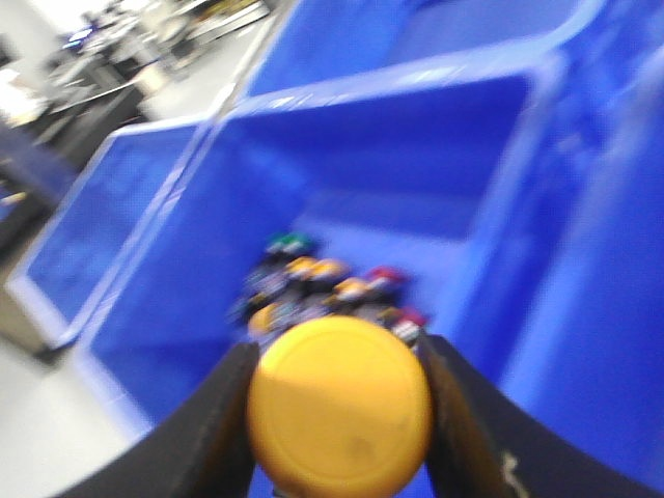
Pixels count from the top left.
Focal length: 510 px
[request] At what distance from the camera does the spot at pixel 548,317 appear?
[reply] 22.9 cm.
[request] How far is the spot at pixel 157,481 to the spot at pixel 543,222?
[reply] 28.1 cm.
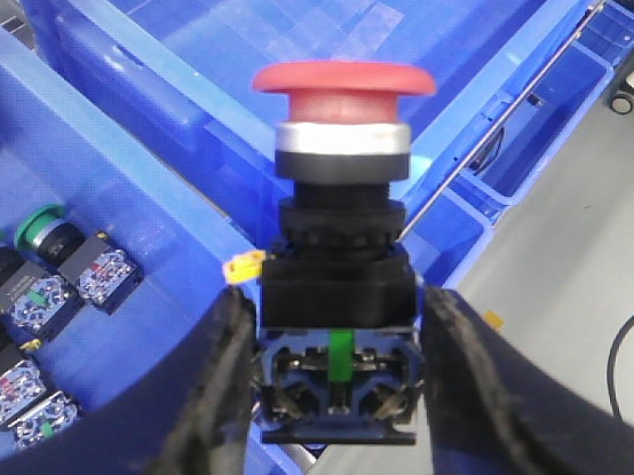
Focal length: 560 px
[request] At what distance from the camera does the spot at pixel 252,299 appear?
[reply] 11.9 cm.
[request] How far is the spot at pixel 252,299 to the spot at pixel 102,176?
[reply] 20.1 cm.
